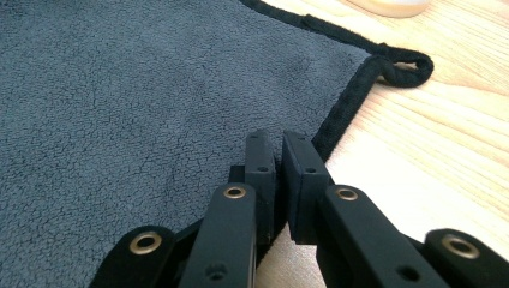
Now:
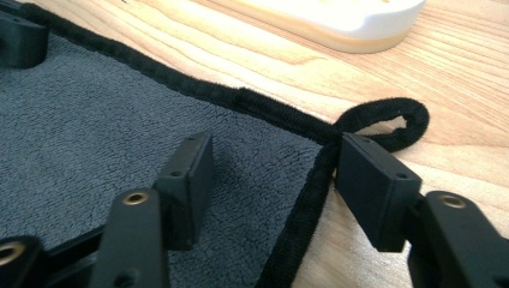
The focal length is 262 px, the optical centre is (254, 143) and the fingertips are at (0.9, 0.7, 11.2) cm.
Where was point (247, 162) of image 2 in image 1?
[311, 62]
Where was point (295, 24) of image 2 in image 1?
out of view
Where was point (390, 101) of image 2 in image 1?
[410, 51]
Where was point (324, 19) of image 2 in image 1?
out of view
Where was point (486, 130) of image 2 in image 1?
[477, 79]
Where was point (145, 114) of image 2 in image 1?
[225, 24]
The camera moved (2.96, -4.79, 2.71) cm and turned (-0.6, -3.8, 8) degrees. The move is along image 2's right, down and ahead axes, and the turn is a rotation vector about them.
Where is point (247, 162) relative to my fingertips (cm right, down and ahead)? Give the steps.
Same point in image 1: (311, 62)
Lens distortion: small
With the camera's turn undone = (311, 62) rotated by (0.6, 3.8, -8) degrees = (317, 49)
Disparity in y = 49 - 162 = -113 px
Pixels from centre = 49 - 143 = -94 px
Depth = (focal length · move down - pixels from centre · move ahead) / disparity = (262 · (-4.79) - (-94) · 2.71) / (-113) = (-1254.98 - (-254.74)) / (-113) = -1000.24 / (-113) = 8.9 cm
Right of the camera = (x - centre x) · depth / focal length = (247 - 254) · 8.9 / 262 = -0.2 cm
Down from the camera = (y - centre y) · depth / focal length = (162 - 143) · 8.9 / 262 = 0.6 cm
Offset = (right, down, depth) - fingertips = (-0.2, 0.6, 8.9) - (0.9, 0.7, 11.2) = (-1.1, -0.1, -2.3) cm
Would the fingertips close on that exact spot? yes
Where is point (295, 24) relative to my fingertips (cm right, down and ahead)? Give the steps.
Same point in image 1: out of view, so can't triangulate
Depth ≈ 14.7 cm
Right of the camera = (x - centre x) · depth / focal length = (295 - 254) · 14.7 / 262 = 2.3 cm
Down from the camera = (y - centre y) · depth / focal length = (24 - 143) · 14.7 / 262 = -6.7 cm
Offset = (right, down, depth) - fingertips = (2.3, -6.7, 14.7) - (0.9, 0.7, 11.2) = (1.4, -7.4, 3.5) cm
Would the fingertips close on that exact spot? no
